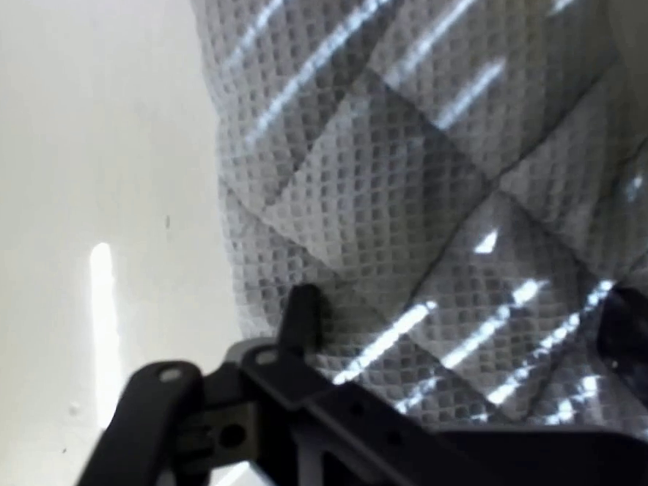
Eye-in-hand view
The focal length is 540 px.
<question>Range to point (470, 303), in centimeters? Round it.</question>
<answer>Somewhere near 15 centimeters.</answer>
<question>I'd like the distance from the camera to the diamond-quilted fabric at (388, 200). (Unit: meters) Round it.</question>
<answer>The depth is 0.14 meters.</answer>
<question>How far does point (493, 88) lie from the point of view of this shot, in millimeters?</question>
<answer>The depth is 139 millimeters.</answer>
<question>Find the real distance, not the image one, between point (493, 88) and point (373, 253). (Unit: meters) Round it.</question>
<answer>Just about 0.05 meters.</answer>
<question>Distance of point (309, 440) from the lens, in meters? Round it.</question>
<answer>0.09 meters.</answer>
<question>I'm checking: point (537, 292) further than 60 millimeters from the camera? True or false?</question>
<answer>True</answer>
